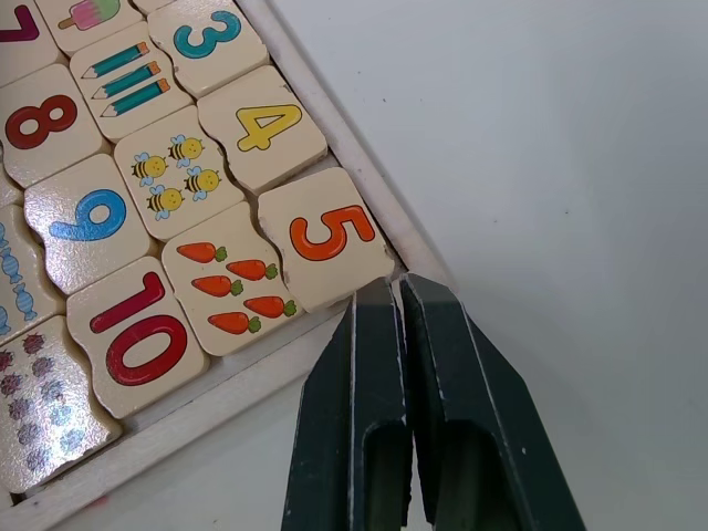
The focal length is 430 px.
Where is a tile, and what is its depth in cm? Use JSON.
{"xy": [271, 138], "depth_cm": 12.3}
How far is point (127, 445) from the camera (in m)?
0.105
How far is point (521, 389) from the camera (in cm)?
6.6
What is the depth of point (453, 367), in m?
0.067
